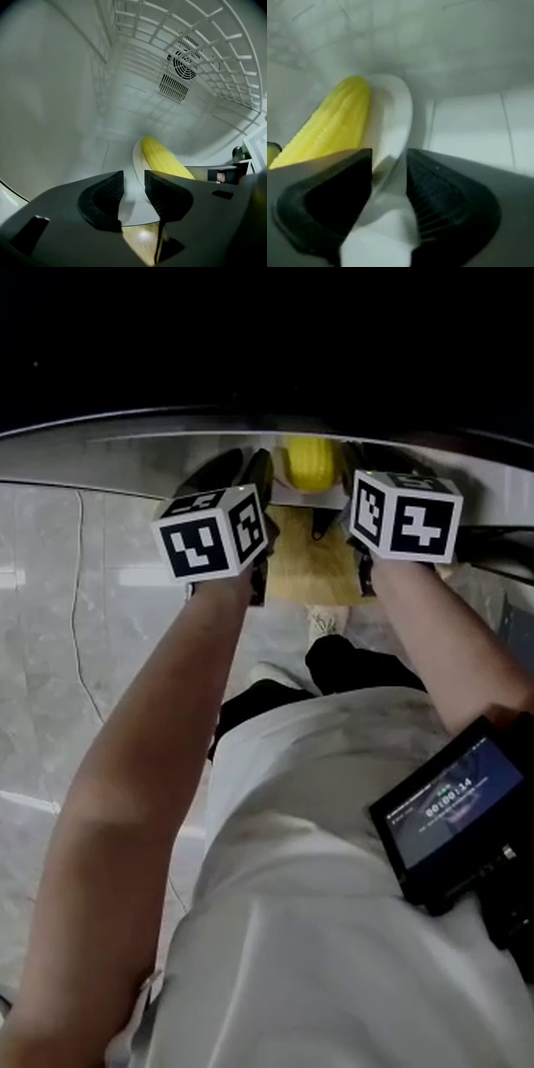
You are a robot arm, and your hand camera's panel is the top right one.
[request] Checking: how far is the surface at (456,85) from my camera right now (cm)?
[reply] 16.2 centimetres
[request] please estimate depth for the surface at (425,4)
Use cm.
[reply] 11.9 centimetres
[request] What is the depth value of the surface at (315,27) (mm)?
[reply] 172 millimetres
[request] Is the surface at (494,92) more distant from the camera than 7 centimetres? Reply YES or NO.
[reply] YES
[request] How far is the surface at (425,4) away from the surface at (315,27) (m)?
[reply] 0.159 metres
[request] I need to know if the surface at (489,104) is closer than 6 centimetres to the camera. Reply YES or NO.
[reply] NO
